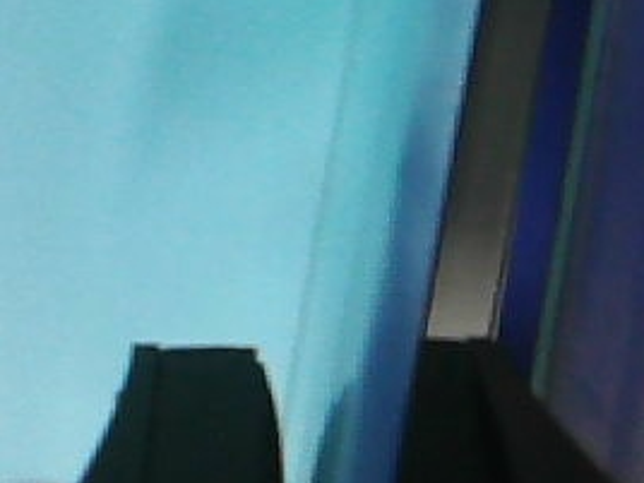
**How far away from the viewer does point (277, 347) sit? Tell me briefly.**
Estimated at 21.9 centimeters.

**Tell me: point (549, 368) or point (419, 82), which is nearer the camera? Tell me briefly.**
Point (419, 82) is closest.

**Is point (46, 80) nearer than 14 centimeters to the camera or not? True or false?**
False.

**Of point (251, 22) and point (352, 412), which is a longer way from the camera? Tell me briefly.**
I think point (251, 22).

**Looking at this photo, what's the depth of point (352, 219)? Tell me briefly.**
I'd estimate 19.7 centimeters.

**Length of the straight line joining point (251, 22) and point (419, 82)? Tell me briefly.**
About 11.0 centimeters.

